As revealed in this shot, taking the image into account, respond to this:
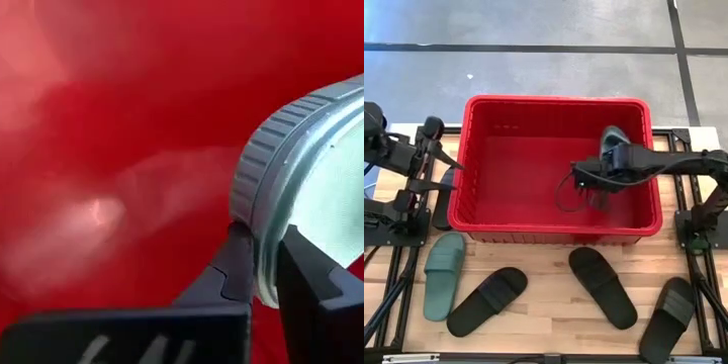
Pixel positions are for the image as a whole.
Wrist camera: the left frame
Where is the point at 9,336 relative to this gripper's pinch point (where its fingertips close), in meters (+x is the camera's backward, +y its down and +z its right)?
(0.067, -0.003, -0.046)

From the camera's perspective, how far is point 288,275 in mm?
75

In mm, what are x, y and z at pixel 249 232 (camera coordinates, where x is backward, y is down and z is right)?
(-97, 15, 20)

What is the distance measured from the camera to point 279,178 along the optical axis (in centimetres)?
9.8

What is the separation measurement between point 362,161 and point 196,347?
141 millimetres

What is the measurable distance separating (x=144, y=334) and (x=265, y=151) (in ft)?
0.27

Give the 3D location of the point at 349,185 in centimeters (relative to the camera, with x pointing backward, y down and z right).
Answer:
(-14.7, 0.2, 8.0)

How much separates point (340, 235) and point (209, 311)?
0.14 meters

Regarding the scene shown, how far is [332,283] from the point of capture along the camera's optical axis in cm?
6.3

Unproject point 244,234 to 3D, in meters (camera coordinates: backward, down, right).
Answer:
(-0.096, 0.015, 0.018)

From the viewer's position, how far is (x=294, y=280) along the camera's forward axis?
0.07 metres

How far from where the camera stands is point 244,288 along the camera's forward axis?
0.06 metres

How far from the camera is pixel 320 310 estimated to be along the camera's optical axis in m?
0.06

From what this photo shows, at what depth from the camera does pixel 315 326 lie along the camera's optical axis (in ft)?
0.19

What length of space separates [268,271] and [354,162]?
8.5 centimetres

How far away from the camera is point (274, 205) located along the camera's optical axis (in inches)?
3.78

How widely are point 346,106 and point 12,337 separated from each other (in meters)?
0.11

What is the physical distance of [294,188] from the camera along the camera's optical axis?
0.320 feet

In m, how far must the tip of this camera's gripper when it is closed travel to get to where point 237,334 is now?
0.07

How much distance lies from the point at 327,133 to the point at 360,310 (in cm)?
7.3
